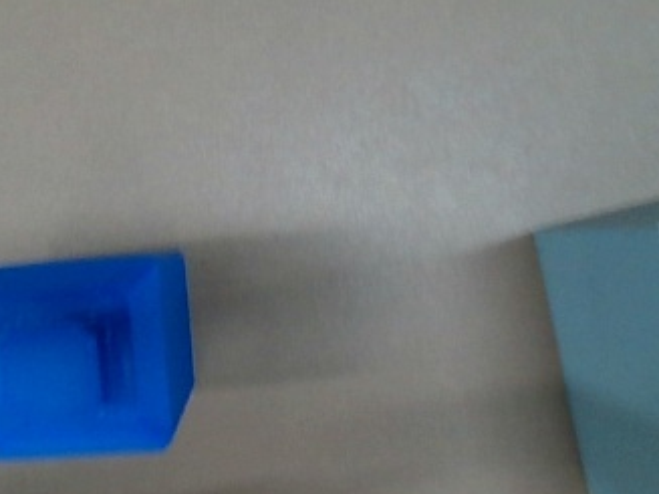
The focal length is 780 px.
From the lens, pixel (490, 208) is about 24.7 cm away.
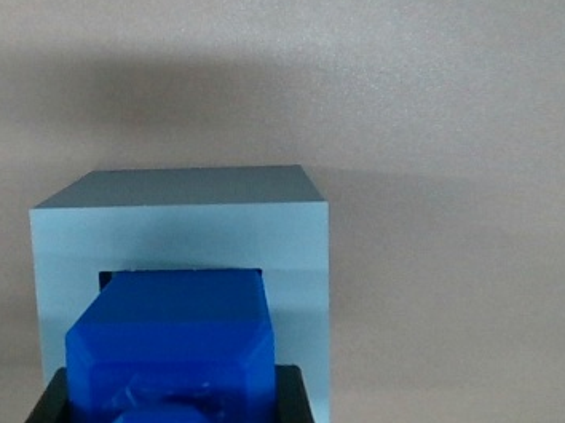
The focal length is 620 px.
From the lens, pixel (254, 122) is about 25.9 cm away.
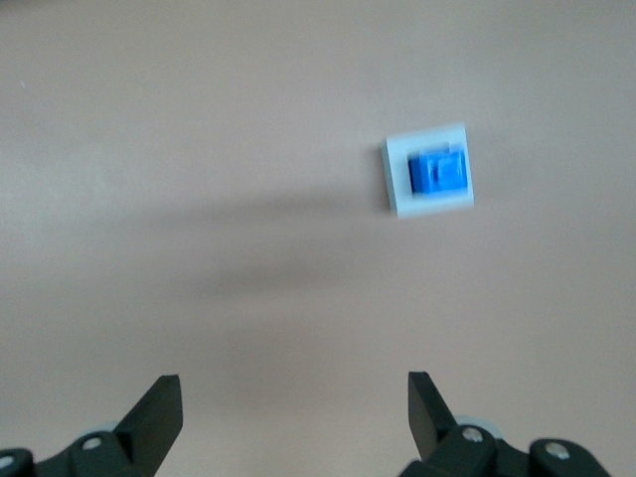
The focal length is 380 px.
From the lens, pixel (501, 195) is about 52.7 cm away.
